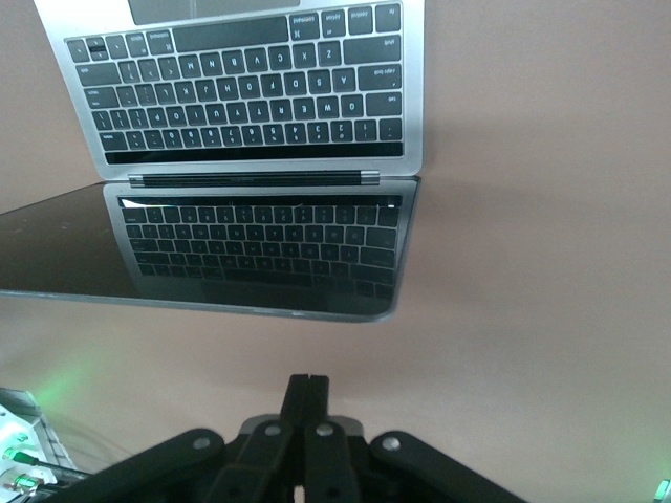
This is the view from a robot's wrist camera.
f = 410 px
Question: The point at (202, 34) vs the point at (617, 371), which is nearer the lens?
Answer: the point at (202, 34)

Question: Would you say the point at (174, 456) or the point at (332, 395) is farther from the camera?
Answer: the point at (332, 395)

Question: Could you check if the point at (352, 23) is closer to the camera than 100 mm?
Answer: no

Question: Tell me which of the point at (72, 334) and the point at (575, 372) sits nearer to the lens.
Answer: the point at (575, 372)

Question: How far is the point at (72, 334) to the point at (575, 372)?
Answer: 578 mm

Question: How far is the point at (352, 23) from the point at (332, 395)?
Answer: 371 mm

Question: Determine the distance from the point at (202, 34) to the point at (617, 371).
Answer: 455 mm

